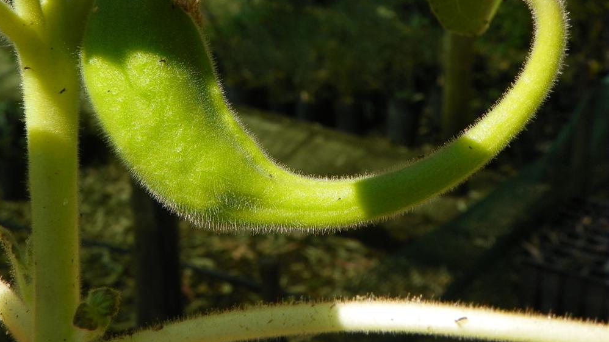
Q: How much distance separates the camera from the spot at (82, 22)? A rough figure will do.
A: Approx. 27 cm.
Q: Quick check: how far is the green leaf at (97, 309) from the spot at (82, 22)? A rough figure will do.
A: Approx. 7 cm.
Q: If I'm looking through this camera, how far away is the green leaf at (97, 309)? A rough figure will do.
A: Approx. 26 cm.
Q: depth of the spot at (403, 179)
A rough figure will do.
A: Approx. 26 cm.
Q: In three-dimensional space, how far apart are the spot at (270, 195) and the spot at (440, 156)? A rough figure will do.
A: Approx. 4 cm.
Q: Where along the depth axis is the spot at (440, 156), counting from the camera? A rough figure will do.
A: Approx. 26 cm.
Q: Camera-to-spot at (270, 195) range? A rough figure will do.
A: Approx. 27 cm.
